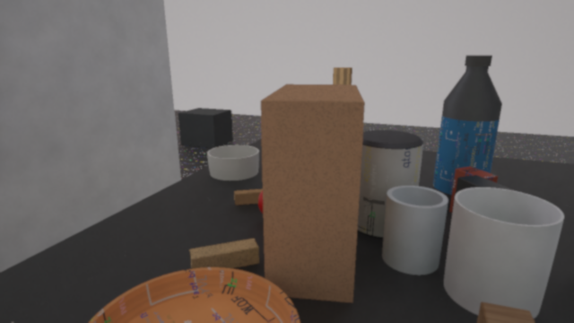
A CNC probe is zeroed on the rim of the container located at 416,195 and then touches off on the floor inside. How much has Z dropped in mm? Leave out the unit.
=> 65
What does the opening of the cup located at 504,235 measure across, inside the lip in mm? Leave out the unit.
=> 71
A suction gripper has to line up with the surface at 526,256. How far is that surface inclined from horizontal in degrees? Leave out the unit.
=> 90
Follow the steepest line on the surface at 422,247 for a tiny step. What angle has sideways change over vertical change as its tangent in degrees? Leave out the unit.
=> 0
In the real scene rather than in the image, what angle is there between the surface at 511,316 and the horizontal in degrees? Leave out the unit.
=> 0
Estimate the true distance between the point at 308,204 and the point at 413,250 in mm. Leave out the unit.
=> 123
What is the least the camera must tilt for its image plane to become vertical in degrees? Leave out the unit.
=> 17
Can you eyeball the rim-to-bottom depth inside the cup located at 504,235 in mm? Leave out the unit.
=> 75
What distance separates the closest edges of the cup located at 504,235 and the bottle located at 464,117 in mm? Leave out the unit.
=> 150
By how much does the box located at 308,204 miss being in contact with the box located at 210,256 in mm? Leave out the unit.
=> 16
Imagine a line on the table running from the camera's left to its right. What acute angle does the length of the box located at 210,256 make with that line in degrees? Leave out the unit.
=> 19
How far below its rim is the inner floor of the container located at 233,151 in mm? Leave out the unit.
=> 30
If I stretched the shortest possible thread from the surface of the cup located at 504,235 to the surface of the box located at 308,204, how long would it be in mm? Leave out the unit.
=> 80
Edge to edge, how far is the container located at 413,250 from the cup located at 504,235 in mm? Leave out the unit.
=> 9
